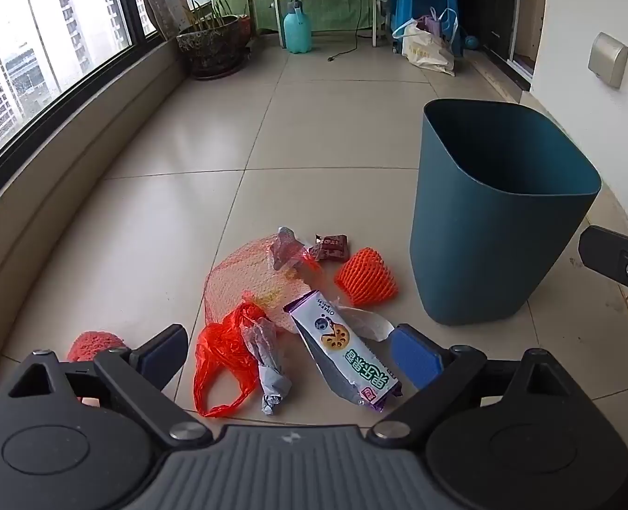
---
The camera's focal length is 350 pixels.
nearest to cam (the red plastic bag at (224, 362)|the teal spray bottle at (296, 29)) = the red plastic bag
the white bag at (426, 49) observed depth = 46.9 inches
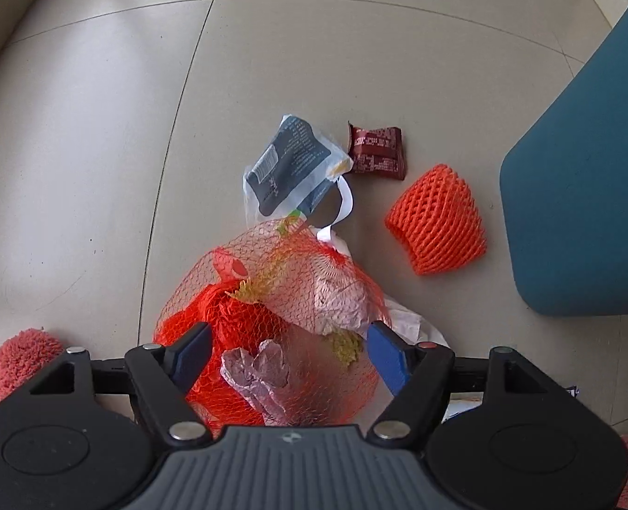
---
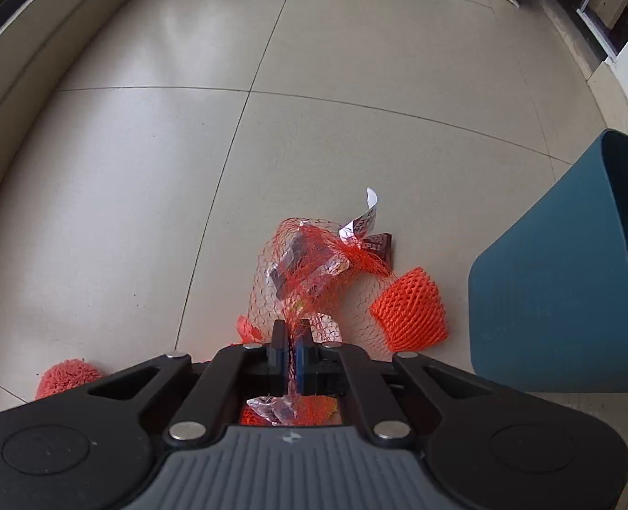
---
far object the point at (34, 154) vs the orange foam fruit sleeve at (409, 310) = the point at (34, 154)
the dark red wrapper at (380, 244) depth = 17.7 inches
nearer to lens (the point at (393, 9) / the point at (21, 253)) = the point at (21, 253)
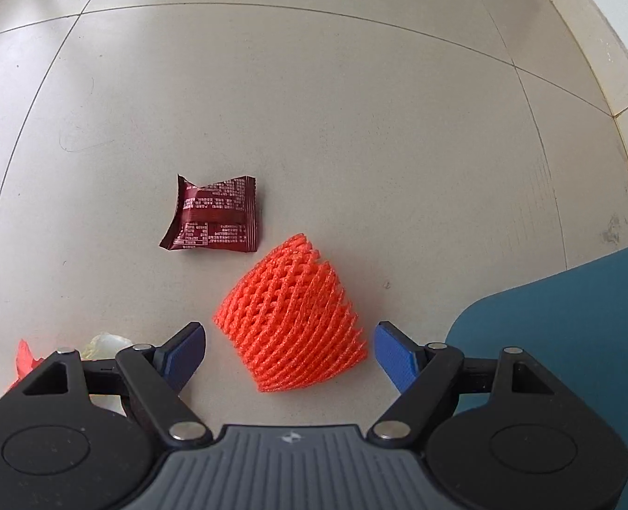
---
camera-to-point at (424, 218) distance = 11.3 inches
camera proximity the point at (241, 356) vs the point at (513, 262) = the point at (241, 356)
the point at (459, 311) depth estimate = 10.8 inches
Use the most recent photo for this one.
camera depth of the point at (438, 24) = 14.4 inches
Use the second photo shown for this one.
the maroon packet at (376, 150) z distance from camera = 12.5 inches
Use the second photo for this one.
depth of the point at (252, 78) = 13.7 inches
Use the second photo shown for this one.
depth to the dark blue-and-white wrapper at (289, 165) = 11.3 inches
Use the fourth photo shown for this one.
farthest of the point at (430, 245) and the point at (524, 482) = the point at (430, 245)
